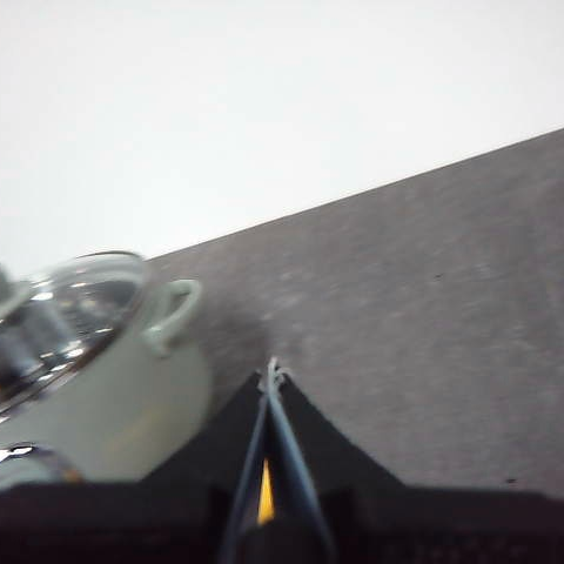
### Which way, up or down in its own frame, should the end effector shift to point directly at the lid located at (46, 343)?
Down.

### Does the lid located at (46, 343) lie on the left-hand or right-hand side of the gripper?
Left.

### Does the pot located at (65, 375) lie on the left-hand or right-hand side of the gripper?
Left.

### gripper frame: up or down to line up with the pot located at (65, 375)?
Down.

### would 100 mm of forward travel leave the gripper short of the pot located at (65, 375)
Yep.

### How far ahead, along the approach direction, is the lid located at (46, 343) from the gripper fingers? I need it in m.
0.328 m.

